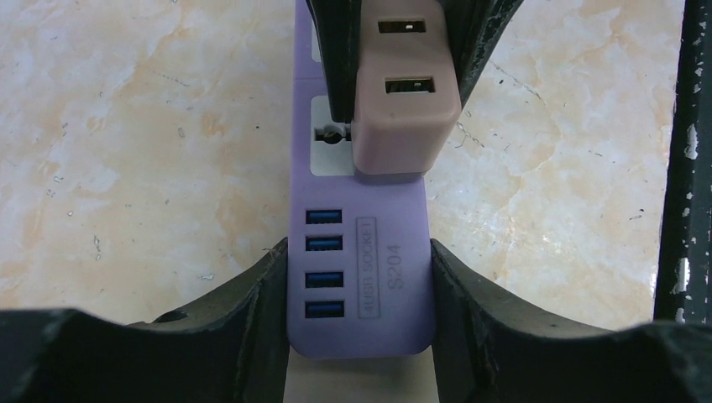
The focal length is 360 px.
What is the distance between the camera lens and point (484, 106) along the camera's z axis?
175 mm

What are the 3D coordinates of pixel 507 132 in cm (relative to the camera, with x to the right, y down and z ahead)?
(6.9, -3.3, 17.0)

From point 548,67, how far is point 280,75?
0.135 m

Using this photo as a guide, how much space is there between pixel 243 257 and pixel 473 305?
0.104m

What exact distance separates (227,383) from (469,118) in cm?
14.9

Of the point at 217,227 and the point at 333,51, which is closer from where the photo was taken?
the point at 333,51

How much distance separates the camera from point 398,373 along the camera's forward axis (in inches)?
5.48

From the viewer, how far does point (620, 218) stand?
0.514 ft

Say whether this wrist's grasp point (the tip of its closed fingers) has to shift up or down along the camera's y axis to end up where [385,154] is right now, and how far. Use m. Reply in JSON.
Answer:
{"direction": "up", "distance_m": 0.032}

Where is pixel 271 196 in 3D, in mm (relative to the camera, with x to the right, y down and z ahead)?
(-40, -2, 162)

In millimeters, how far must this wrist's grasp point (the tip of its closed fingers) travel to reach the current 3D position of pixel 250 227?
50

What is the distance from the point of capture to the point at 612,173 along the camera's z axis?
0.535 ft

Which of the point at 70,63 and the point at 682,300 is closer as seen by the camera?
the point at 682,300

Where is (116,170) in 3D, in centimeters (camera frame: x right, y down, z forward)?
(-11.4, -1.5, 16.7)

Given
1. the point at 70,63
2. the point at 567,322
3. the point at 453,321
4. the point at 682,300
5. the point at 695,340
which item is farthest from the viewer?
the point at 70,63

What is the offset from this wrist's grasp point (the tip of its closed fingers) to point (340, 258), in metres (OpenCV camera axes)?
(-0.007, -0.001, -0.029)

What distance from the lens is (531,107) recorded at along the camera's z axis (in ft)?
0.571

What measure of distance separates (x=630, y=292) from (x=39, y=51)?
1.000 ft

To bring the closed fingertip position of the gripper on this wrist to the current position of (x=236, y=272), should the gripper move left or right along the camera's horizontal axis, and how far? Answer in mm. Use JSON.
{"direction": "left", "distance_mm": 53}

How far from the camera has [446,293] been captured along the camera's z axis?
0.110 meters

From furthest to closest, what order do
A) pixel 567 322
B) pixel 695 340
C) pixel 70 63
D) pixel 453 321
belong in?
pixel 70 63 > pixel 453 321 > pixel 567 322 > pixel 695 340

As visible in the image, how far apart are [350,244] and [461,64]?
64 millimetres

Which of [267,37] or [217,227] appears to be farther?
[267,37]

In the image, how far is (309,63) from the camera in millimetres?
138

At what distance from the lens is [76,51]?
18.8 centimetres

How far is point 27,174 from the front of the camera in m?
0.167

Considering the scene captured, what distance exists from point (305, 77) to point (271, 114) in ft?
0.145
